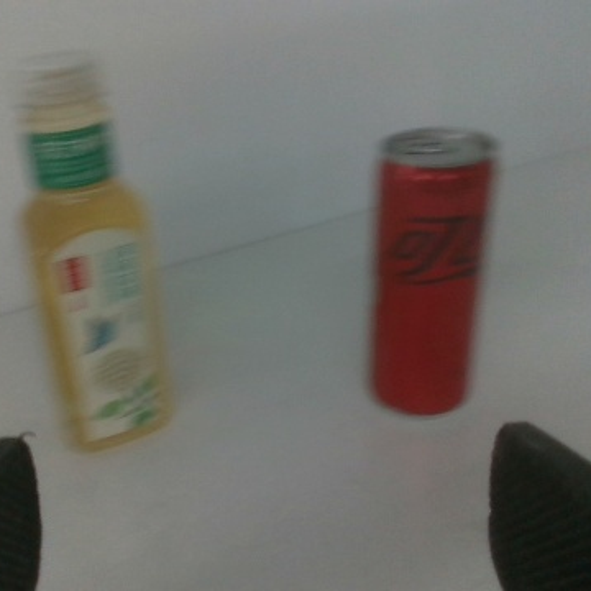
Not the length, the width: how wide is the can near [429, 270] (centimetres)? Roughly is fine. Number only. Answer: 5
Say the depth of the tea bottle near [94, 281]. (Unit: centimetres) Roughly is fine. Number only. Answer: 37
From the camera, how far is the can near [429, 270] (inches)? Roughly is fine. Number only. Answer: 14
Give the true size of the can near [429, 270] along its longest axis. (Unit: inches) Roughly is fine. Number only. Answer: 6
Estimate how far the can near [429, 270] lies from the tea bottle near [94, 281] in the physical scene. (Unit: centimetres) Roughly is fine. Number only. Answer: 16
